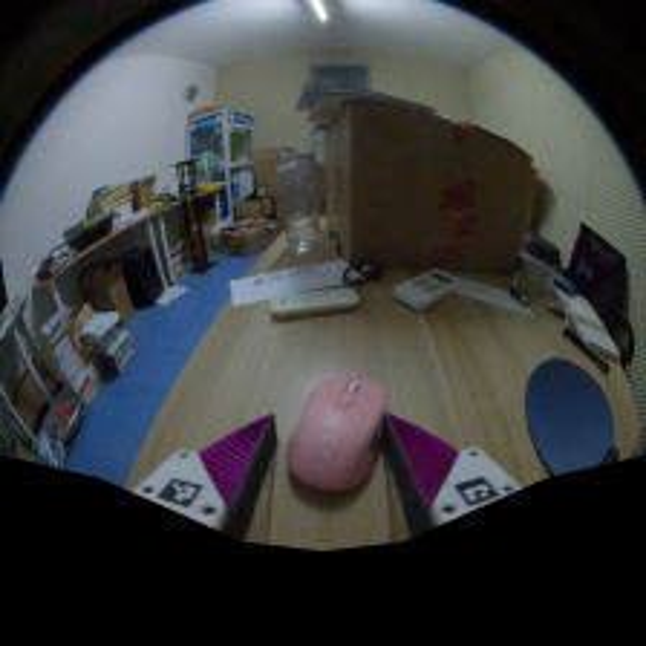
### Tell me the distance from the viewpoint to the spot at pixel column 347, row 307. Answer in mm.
Around 342 mm.

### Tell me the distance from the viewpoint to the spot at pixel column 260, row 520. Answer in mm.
Around 132 mm.

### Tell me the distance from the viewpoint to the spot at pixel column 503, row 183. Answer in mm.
Around 338 mm.

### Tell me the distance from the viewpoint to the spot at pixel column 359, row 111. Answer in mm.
Around 287 mm.

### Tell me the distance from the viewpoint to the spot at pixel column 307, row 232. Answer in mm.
Around 521 mm.

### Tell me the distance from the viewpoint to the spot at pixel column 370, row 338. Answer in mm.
Around 298 mm.

